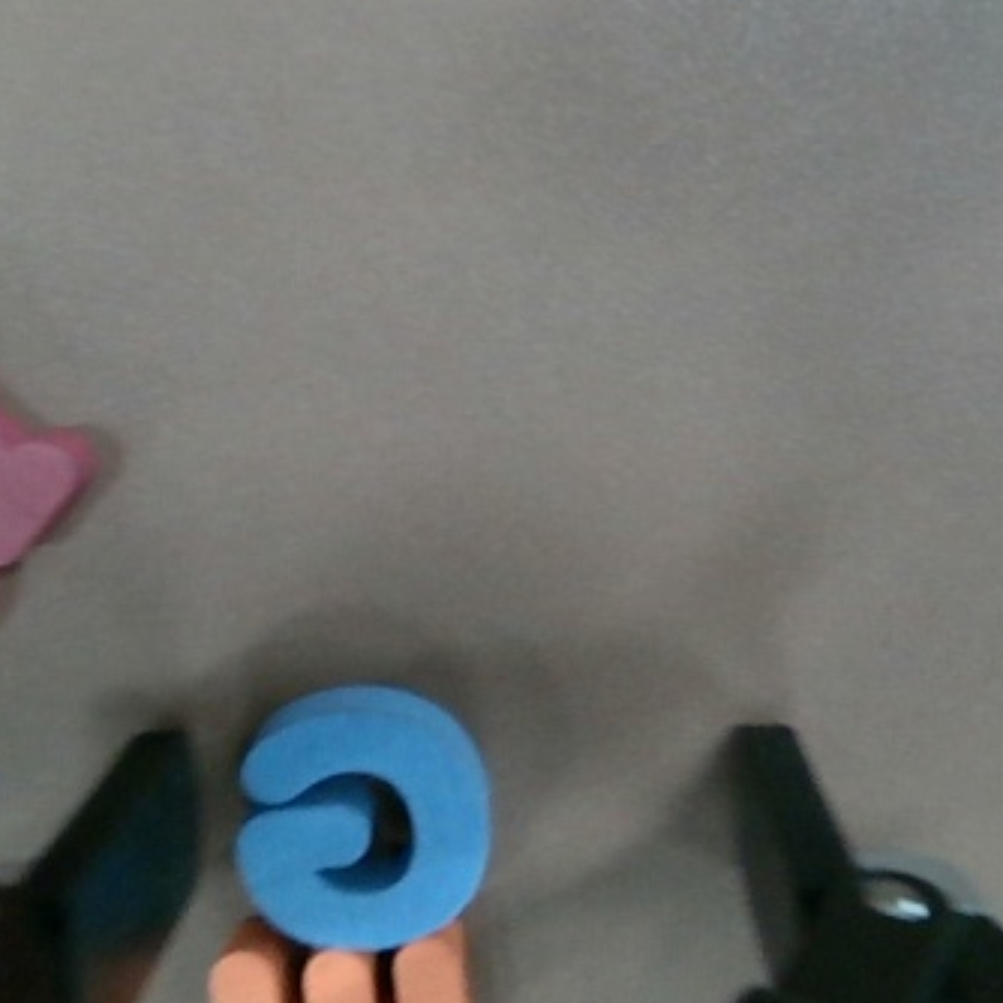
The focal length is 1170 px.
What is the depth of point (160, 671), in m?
0.15
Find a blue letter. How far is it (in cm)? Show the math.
Pixel: (361, 812)
Edges: (363, 686), (363, 950)
Size in the image = 950 - 686 = 264 px
True size ~ 3.1 cm
Depth = focal length * true size / size in the image = 1170 * 3.1 / 264 = 13.7 cm
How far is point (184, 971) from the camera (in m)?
0.15
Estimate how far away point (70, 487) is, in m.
0.14
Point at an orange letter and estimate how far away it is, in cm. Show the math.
Pixel: (337, 1001)
Edges: (208, 990), (469, 990)
Size in the image = 469 - 208 = 261 px
True size ~ 3.2 cm
Depth = focal length * true size / size in the image = 1170 * 3.2 / 261 = 14.3 cm
